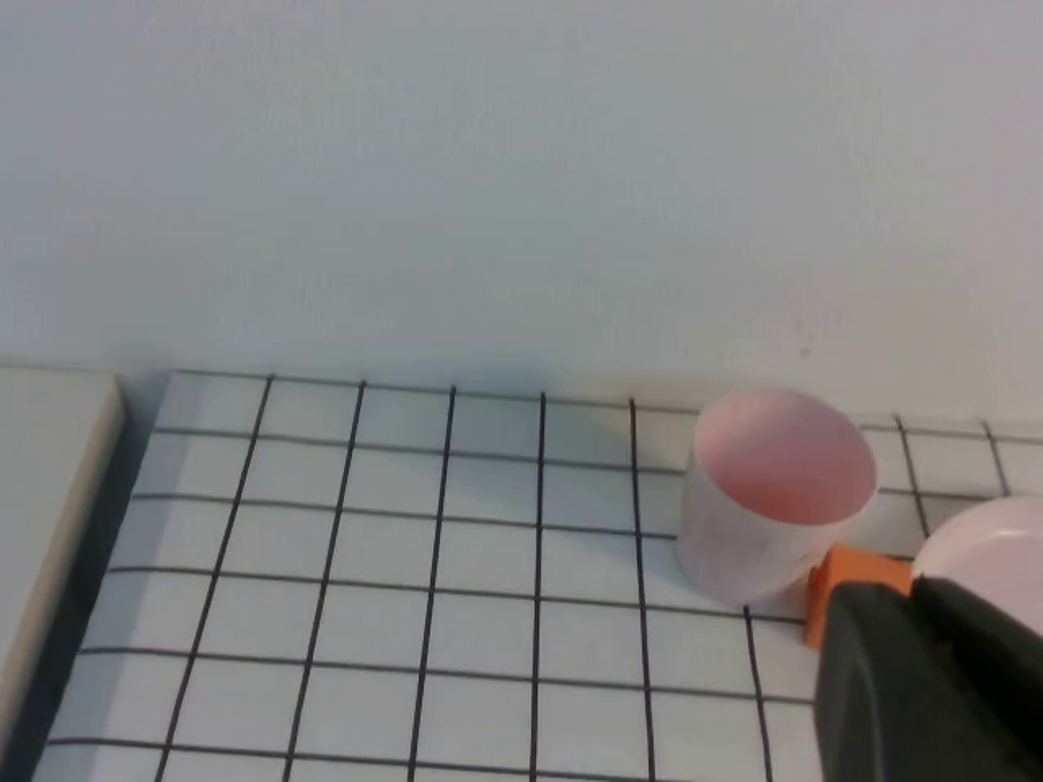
> Tell me if the cup at (779, 476) would slide into a 3 centimetres opening without touching the sides. Return a boolean.
false
> How far off is the cup at (779, 476) from whoever took this picture (centimetres)? Use a full sentence.
In this image, the depth of the cup at (779, 476) is roughly 48.1 centimetres.
